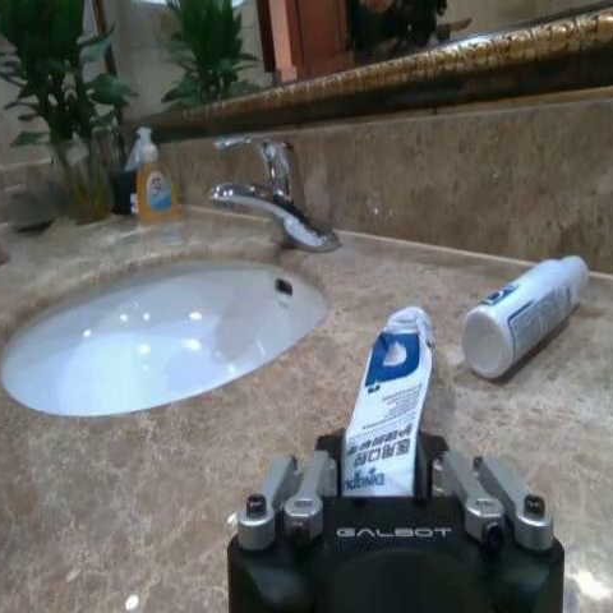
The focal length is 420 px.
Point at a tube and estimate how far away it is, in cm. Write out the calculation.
Position in the image: (388, 402)
Opposite edges: (359, 398), (421, 407)
Size in pixels = √((421 − 359)² + (407 − 398)²) = 63 px
Actual size ≈ 3.4 cm
Depth = focal length × actual size / size in pixels = 420 × 3.4 / 63 = 22.7 cm
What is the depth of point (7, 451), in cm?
28.5
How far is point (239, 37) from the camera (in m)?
1.226
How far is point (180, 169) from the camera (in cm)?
105.5
